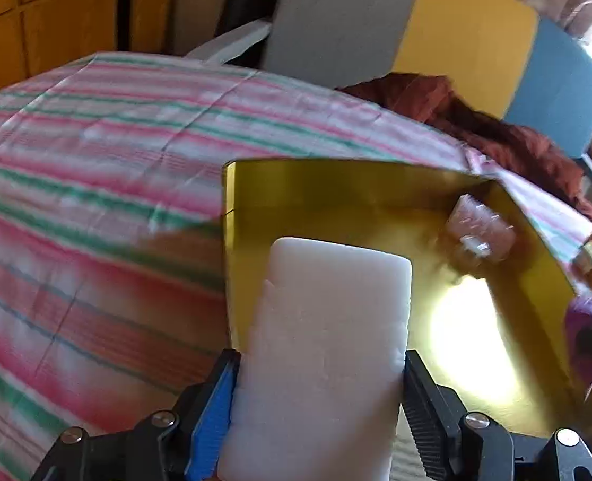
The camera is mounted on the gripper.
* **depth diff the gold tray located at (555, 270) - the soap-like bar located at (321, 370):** 0.127 meters
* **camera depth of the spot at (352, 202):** 0.287 meters
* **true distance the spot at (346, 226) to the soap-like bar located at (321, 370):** 0.187 meters
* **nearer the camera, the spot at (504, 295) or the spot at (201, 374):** The spot at (201, 374)
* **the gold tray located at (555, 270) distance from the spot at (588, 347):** 0.128 meters
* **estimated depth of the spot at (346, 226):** 0.275 meters
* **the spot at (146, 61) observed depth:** 0.475 meters
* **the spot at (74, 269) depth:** 0.207 meters
